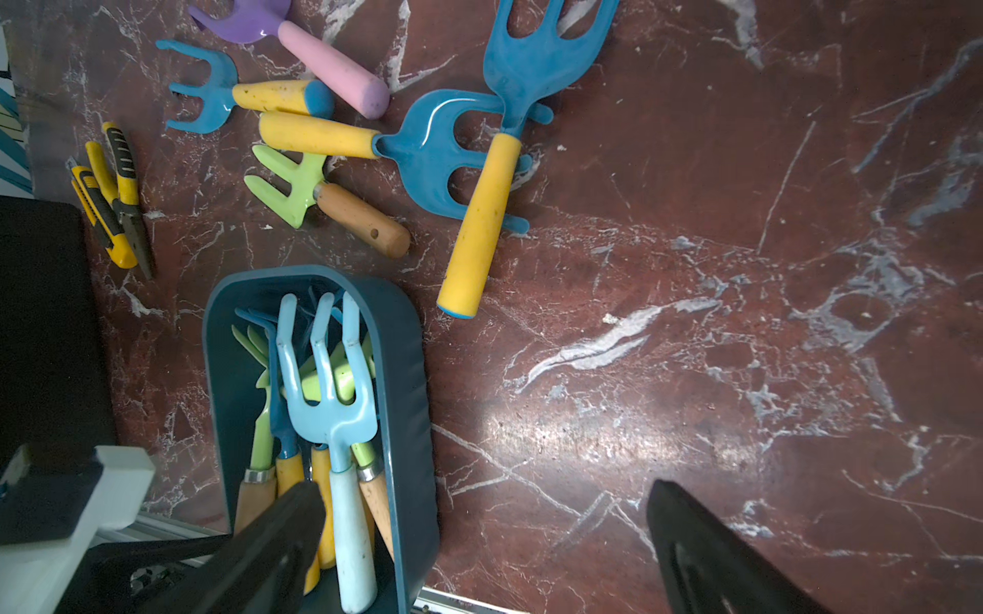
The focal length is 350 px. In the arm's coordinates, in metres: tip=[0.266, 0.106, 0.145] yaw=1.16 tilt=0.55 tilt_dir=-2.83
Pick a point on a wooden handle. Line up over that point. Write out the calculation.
Wooden handle: at (339, 203)
Where the gripper would land: (564, 374)
Error right in the image ≈ -0.160 m
Error up in the image ≈ 0.107 m
Image right, in the arm's axes = (cos(yaw), sin(yaw)) = (cos(1.16), sin(1.16)) = (0.399, 0.917)
Image up, in the arm's axes = (-sin(yaw), cos(yaw)) = (-0.917, 0.399)
Move = error right × image right + error up × image up = -0.160 × (0.399, 0.917) + 0.107 × (-0.917, 0.399) = (-0.162, -0.104) m
Target = tip + move = (0.266, 0.106) + (-0.162, -0.104) = (0.104, 0.002) m
Distance to move = √((-0.162)² + (-0.104)²) = 0.193 m
Already lined up (within 0.02 m)? 0.193 ≥ 0.02, so no
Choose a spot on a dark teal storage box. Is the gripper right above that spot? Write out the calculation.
Dark teal storage box: at (254, 288)
Where the gripper would land: (564, 374)
Error right in the image ≈ -0.216 m
Error up in the image ≈ 0.049 m
Image right, in the arm's axes = (cos(yaw), sin(yaw)) = (cos(1.16), sin(1.16)) = (0.399, 0.917)
Image up, in the arm's axes = (-sin(yaw), cos(yaw)) = (-0.917, 0.399)
Move = error right × image right + error up × image up = -0.216 × (0.399, 0.917) + 0.049 × (-0.917, 0.399) = (-0.131, -0.179) m
Target = tip + move = (0.266, 0.106) + (-0.131, -0.179) = (0.135, -0.073) m
Distance to move = √((-0.131)² + (-0.179)²) = 0.222 m
Lined up (within 0.02 m)? 0.222 ≥ 0.02, so no
